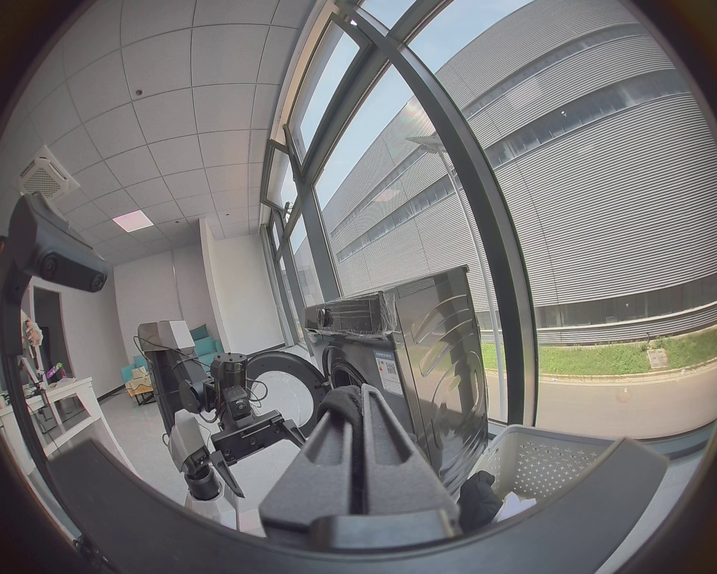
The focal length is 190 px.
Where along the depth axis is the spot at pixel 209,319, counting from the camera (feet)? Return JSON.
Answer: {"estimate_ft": 12.5}
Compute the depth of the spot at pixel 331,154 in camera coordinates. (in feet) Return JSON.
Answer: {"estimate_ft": 4.9}
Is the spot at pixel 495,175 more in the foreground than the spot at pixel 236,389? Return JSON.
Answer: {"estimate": false}
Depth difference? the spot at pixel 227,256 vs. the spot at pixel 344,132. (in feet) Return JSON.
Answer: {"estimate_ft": 9.1}
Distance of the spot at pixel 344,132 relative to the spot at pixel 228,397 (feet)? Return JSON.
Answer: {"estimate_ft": 5.6}
